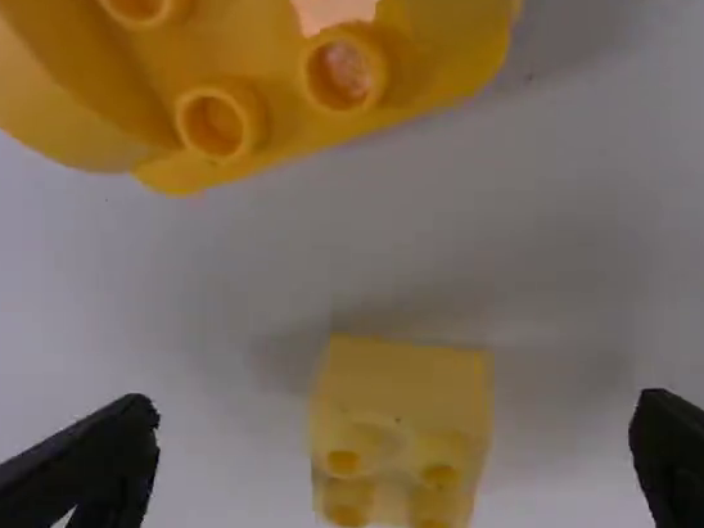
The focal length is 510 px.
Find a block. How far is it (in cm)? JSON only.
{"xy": [402, 428], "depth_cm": 8.4}
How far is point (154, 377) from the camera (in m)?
0.12
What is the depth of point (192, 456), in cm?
13.1
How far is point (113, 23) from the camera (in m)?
0.05
